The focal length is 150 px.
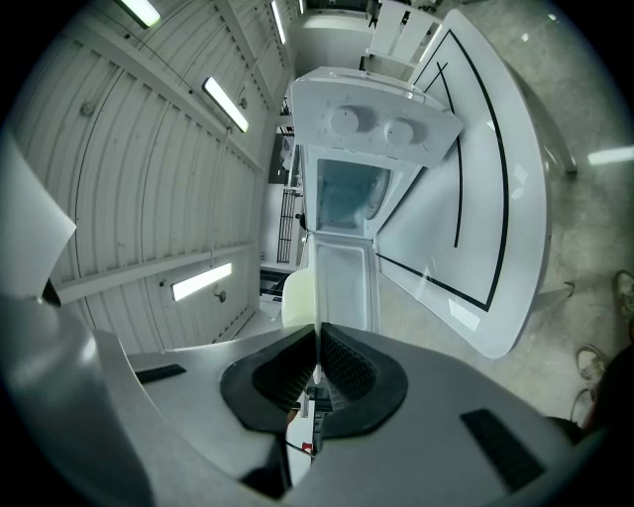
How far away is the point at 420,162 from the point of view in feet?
0.63

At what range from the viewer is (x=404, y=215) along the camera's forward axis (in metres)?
0.33

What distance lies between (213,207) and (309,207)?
236.6 centimetres

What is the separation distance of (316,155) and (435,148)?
7.83 inches

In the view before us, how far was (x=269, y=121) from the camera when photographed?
9.281ft

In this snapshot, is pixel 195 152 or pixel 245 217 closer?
pixel 195 152

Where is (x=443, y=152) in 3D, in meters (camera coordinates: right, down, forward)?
(0.192, -0.154, 0.165)

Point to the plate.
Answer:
(296, 296)

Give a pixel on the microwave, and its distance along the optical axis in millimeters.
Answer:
(372, 123), 152 millimeters

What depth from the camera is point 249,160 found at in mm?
2556

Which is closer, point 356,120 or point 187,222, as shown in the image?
point 356,120

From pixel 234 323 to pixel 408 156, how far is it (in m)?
3.92

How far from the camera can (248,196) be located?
10.005 feet

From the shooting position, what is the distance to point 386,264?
0.41 metres

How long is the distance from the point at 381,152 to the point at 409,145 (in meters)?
0.04

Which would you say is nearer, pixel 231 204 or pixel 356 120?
pixel 356 120

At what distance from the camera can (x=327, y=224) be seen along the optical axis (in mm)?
518

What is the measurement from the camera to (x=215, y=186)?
1.94 m

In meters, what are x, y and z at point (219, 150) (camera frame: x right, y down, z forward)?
(-1.594, -1.620, 1.817)
